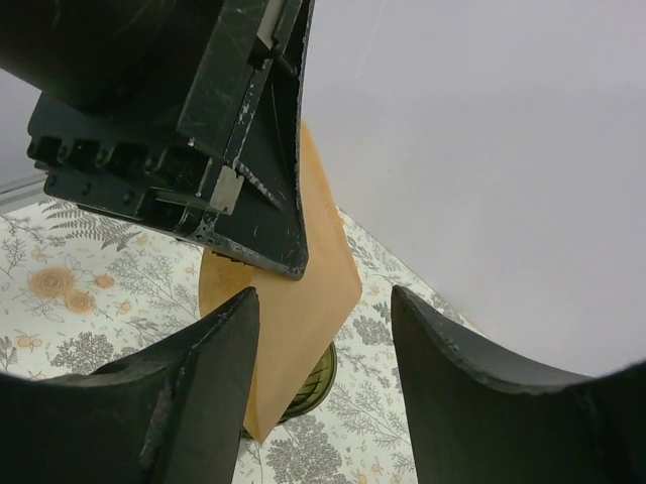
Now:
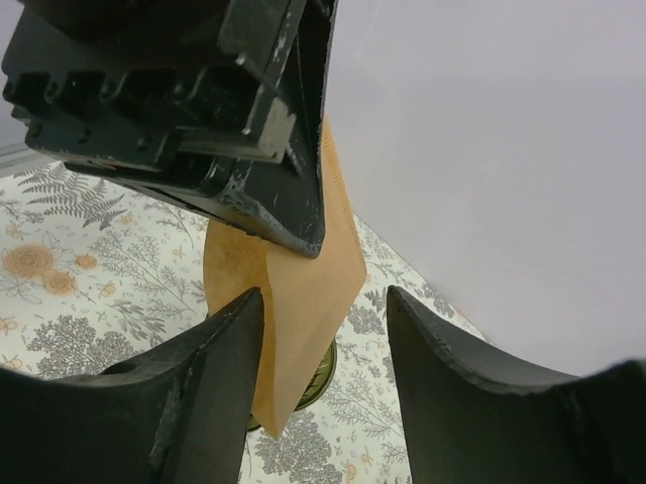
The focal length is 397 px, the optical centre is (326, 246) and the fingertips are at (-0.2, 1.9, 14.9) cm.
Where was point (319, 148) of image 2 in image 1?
[297, 184]
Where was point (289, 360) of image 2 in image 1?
[274, 375]
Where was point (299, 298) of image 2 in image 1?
[286, 316]
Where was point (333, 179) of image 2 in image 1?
[323, 204]
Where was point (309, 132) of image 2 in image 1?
[287, 171]
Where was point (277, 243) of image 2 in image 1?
[260, 268]
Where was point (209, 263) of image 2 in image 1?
[204, 284]
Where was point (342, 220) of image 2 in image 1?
[333, 241]
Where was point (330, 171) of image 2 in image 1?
[321, 197]
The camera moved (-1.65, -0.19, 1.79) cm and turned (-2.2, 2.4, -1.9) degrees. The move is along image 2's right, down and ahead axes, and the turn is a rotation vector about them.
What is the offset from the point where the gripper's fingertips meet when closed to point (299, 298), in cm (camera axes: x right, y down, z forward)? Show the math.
Same point in image 1: (286, 316)
Lens distortion: small
With the camera's turn undone = (286, 316) rotated by (2.2, -2.4, 1.9) degrees = (267, 299)
Shift in x = 267 - 299 = -32 px
Pixels from centre = 267 - 326 = -59 px
Depth = (focal length * move right - pixels from centre * move ahead) / shift = (397 * (-1.65) - (-59) * 1.79) / (-32) = (-655.05 - (-105.61)) / (-32) = -549.44 / (-32) = 17.2 cm
Right of the camera = (x - centre x) * depth / focal length = (299 - 326) * 17.2 / 397 = -1.2 cm
Down from the camera = (y - centre y) * depth / focal length = (298 - 246) * 17.2 / 397 = 2.3 cm
From the fingertips = (right, down, depth) - fingertips = (-1.2, 2.3, 17.2) - (-0.2, 1.9, 14.9) = (-1.0, 0.4, 2.3) cm
Between the fingers? no
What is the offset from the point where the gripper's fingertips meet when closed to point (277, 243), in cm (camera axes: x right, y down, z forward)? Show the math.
Same point in image 1: (260, 268)
Lens distortion: small
With the camera's turn undone = (260, 268) rotated by (2.2, -2.4, 1.9) degrees = (242, 250)
Shift in x = 242 - 277 = -35 px
Pixels from centre = 242 - 326 = -84 px
Depth = (focal length * move right - pixels from centre * move ahead) / shift = (397 * (-1.65) - (-84) * 1.79) / (-35) = (-655.05 - (-150.36)) / (-35) = -504.69 / (-35) = 14.4 cm
Right of the camera = (x - centre x) * depth / focal length = (277 - 326) * 14.4 / 397 = -1.8 cm
Down from the camera = (y - centre y) * depth / focal length = (243 - 246) * 14.4 / 397 = -0.1 cm
From the fingertips = (right, down, depth) - fingertips = (-1.8, -0.1, 14.4) - (-0.2, 1.9, 14.9) = (-1.6, -2.0, -0.5) cm
Between the fingers? maybe
